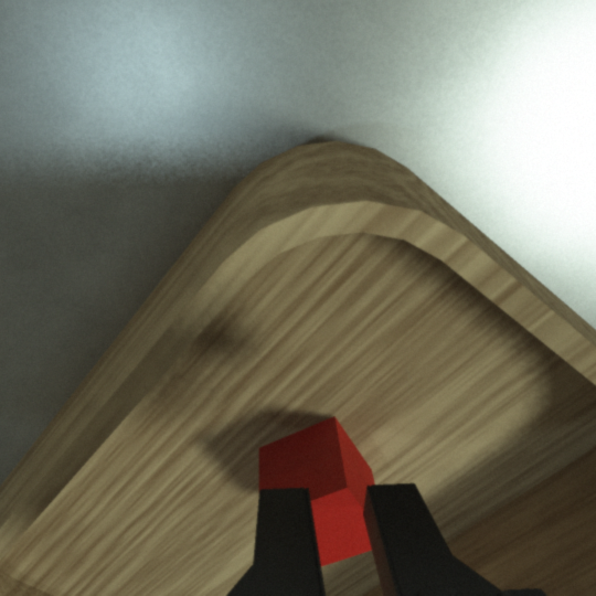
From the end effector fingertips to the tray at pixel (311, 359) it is 5 cm.
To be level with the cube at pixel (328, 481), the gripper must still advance 2 cm.
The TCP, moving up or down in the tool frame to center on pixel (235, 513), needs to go 7 cm down.
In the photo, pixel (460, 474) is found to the right of the gripper.
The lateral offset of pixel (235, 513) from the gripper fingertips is 2 cm to the left.
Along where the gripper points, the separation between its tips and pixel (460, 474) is 4 cm.
